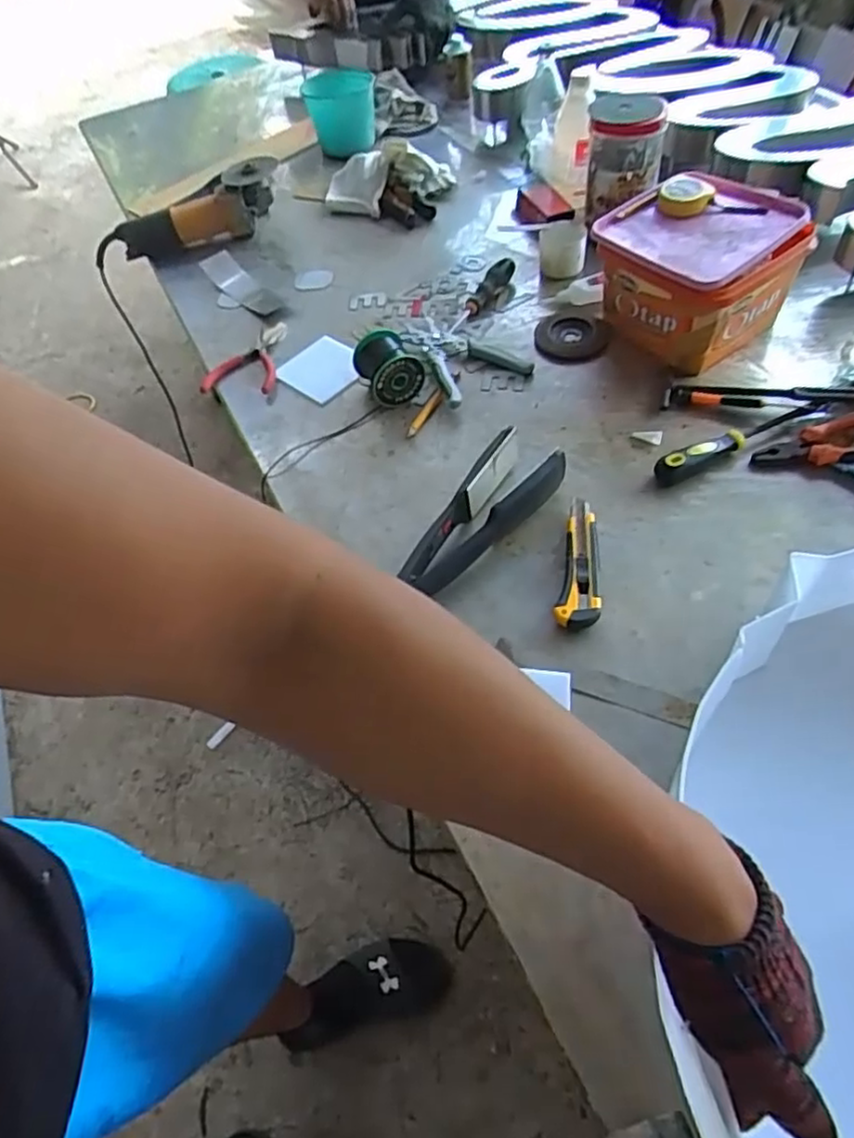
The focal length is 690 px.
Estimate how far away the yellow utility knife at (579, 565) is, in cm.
70.9
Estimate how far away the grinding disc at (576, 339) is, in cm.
93.7
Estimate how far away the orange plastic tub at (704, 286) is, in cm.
89.3
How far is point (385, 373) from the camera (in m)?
0.863
